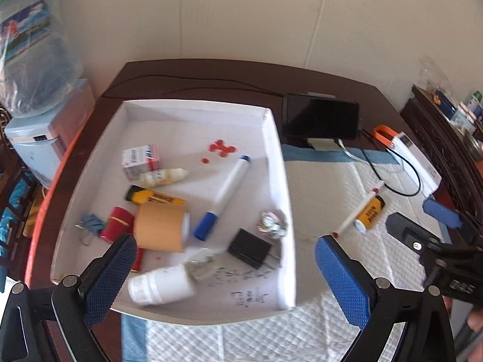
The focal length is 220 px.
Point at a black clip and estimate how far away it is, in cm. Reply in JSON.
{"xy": [250, 248], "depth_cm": 21.7}
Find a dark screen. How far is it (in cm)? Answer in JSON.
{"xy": [321, 117], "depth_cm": 32.8}
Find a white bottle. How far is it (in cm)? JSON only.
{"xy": [162, 287], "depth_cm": 17.0}
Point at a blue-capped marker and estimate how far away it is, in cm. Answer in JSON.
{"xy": [225, 192], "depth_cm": 26.4}
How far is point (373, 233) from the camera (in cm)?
25.5
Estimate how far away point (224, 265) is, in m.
0.22
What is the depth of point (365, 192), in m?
0.30
